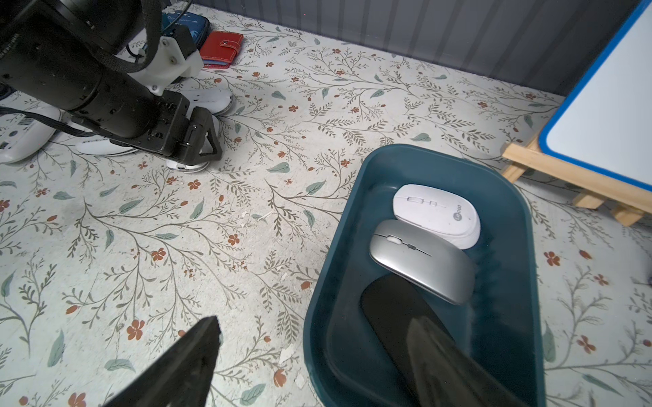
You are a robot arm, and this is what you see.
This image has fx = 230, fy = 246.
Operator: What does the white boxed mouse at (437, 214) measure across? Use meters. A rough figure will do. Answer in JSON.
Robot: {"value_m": 0.05}
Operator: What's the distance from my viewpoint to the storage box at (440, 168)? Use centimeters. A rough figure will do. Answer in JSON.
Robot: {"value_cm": 26}
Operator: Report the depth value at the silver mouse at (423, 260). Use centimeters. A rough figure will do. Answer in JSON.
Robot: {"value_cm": 24}
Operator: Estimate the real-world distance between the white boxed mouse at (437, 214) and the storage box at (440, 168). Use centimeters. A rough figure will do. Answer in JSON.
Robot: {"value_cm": 5}
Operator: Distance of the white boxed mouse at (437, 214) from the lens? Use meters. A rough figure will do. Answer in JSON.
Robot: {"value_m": 0.26}
